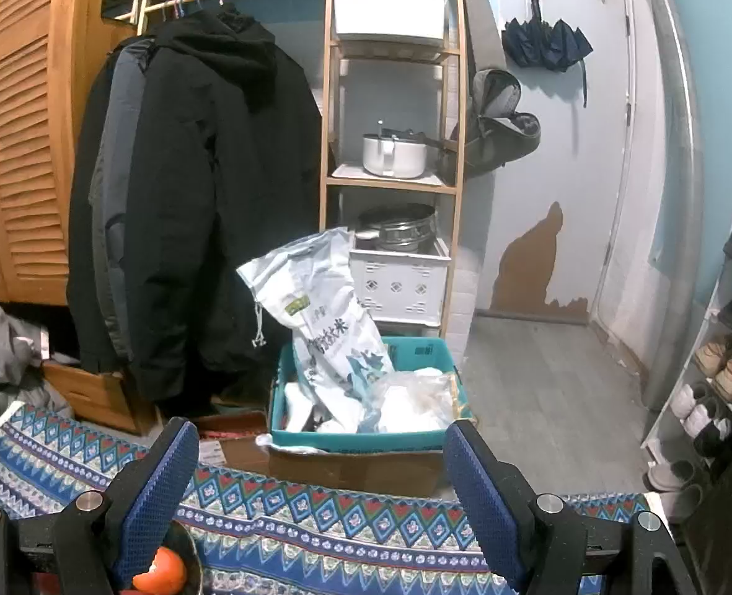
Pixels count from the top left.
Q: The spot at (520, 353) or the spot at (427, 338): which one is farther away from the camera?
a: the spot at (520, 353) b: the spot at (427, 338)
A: a
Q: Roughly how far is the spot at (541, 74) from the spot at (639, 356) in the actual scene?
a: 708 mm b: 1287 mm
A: b
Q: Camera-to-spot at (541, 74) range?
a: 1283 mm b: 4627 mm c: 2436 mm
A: a
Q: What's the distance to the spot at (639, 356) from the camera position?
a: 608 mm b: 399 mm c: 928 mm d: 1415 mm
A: d
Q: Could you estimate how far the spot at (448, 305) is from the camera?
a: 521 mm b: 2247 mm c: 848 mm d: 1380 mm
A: c
